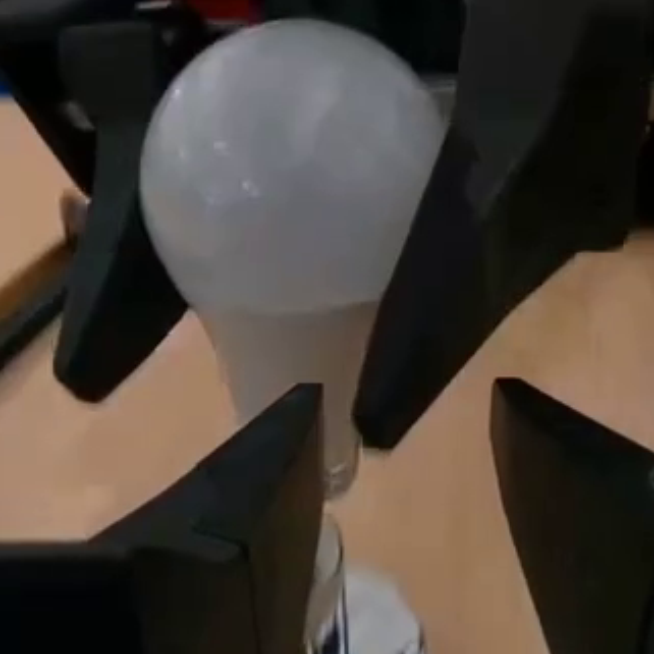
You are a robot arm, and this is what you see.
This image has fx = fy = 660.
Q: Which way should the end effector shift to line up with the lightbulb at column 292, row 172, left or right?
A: left
